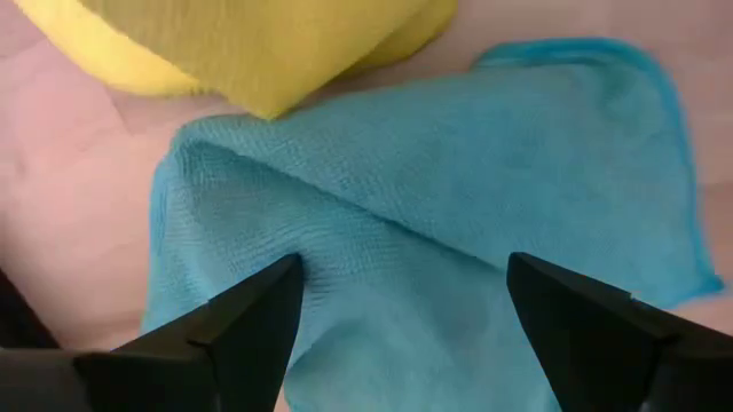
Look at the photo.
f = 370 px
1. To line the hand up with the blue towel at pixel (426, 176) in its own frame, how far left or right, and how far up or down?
0.007 m to the right; 0.026 m up
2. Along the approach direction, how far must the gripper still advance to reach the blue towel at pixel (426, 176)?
Approximately 0.012 m
